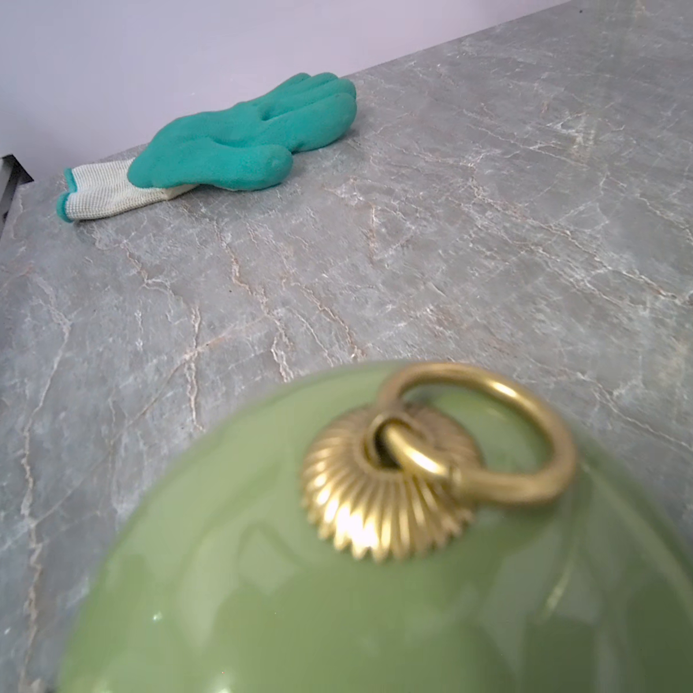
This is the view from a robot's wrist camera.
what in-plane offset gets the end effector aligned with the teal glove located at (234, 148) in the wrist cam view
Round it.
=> left 11 cm / up 8 cm
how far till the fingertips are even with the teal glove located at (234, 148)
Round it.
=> around 23 cm
